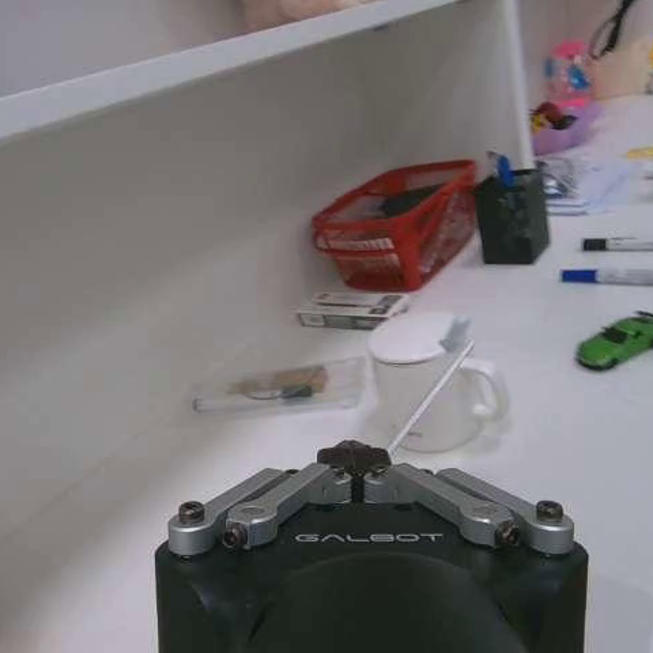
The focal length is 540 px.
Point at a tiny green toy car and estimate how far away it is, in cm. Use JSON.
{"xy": [619, 340], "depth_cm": 48.9}
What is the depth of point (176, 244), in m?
0.635
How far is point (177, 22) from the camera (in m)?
0.603
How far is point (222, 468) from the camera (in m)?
0.527
